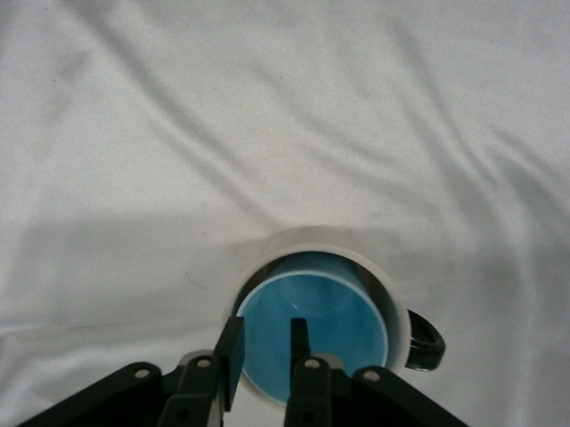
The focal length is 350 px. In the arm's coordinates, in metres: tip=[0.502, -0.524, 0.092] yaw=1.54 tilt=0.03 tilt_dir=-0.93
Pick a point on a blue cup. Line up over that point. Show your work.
Blue cup: at (330, 320)
Going straight down, the gripper lands at: (274, 301)
Error right in the image: about 0.038 m
Error up in the image: about -0.017 m
Image right, in the arm's axes = (cos(yaw), sin(yaw)) = (cos(1.54), sin(1.54)) = (0.031, 1.000)
Image up, in the arm's axes = (-sin(yaw), cos(yaw)) = (-1.000, 0.031)
Move = error right * image right + error up * image up = 0.038 * (0.031, 1.000) + (-0.017) * (-1.000, 0.031) = (0.018, 0.037) m
New position = tip + move = (0.502, -0.524) + (0.018, 0.037) = (0.520, -0.487) m
Length of the move = sqrt(0.018^2 + 0.037^2) = 0.041 m
Lined up before moving (within 0.02 m)? 0.041 >= 0.02, so no
